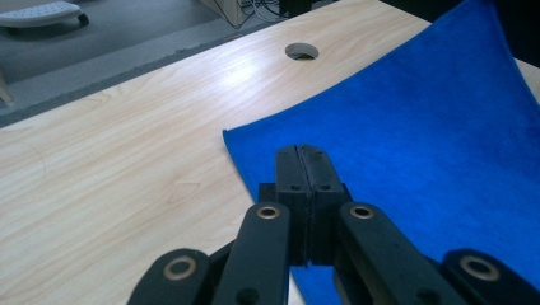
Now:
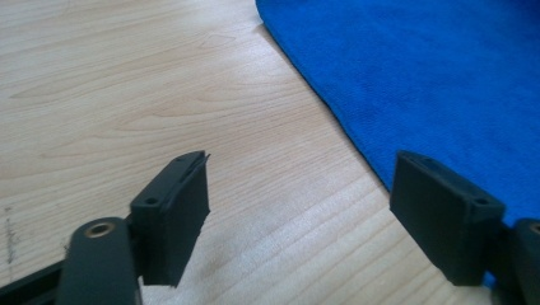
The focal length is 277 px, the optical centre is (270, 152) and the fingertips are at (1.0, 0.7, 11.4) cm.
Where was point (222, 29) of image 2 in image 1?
[187, 175]
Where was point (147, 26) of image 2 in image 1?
[118, 184]
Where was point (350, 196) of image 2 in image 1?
out of view
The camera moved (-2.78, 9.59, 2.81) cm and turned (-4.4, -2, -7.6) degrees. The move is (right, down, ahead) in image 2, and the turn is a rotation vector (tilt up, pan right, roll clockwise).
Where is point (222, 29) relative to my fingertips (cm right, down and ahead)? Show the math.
In image 1: (187, 175)
Lens distortion: small
With the camera's turn undone = (187, 175) rotated by (4.4, 2, 7.6) degrees = (197, 143)
Disparity in y = 143 - 29 = 114 px
Pixels from centre = 143 - 152 = -9 px
Depth = (focal length × move down - pixels from centre × move ahead) / disparity = (277 × 9.59 - (-9) × 2.81) / 114 = (2656.43 - (-25.29)) / 114 = 2681.72 / 114 = 23.5 cm
Right of the camera = (x - centre x) × depth / focal length = (222 - 270) × 23.5 / 277 = -4.1 cm
Down from the camera = (y - centre y) × depth / focal length = (29 - 152) × 23.5 / 277 = -10.4 cm
From the fingertips = (right, down, depth) - fingertips = (-4.1, -10.4, 23.5) - (1.0, 0.7, 11.4) = (-5.1, -11.1, 12.1) cm
If I closed now, would that point be between the fingertips? no
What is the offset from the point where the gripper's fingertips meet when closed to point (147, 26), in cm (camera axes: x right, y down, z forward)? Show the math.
In image 1: (118, 184)
Lens distortion: small
With the camera's turn undone = (118, 184) rotated by (4.4, 2, 7.6) degrees = (129, 143)
Disparity in y = 143 - 26 = 117 px
Pixels from centre = 143 - 152 = -9 px
Depth = (focal length × move down - pixels from centre × move ahead) / disparity = (277 × 9.59 - (-9) × 2.81) / 117 = (2656.43 - (-25.29)) / 117 = 2681.72 / 117 = 22.9 cm
Right of the camera ≈ -10.3 cm
Down from the camera ≈ -10.6 cm
From the fingertips = (right, down, depth) - fingertips = (-10.3, -10.6, 22.9) - (1.0, 0.7, 11.4) = (-11.3, -11.3, 11.5) cm
If I closed now, would that point be between the fingertips? no
